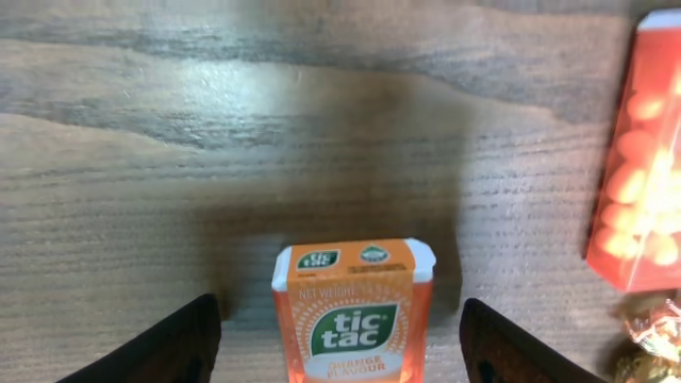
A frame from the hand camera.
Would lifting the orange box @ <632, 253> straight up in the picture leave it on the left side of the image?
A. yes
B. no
B.

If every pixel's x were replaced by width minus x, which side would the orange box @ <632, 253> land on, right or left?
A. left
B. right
A.

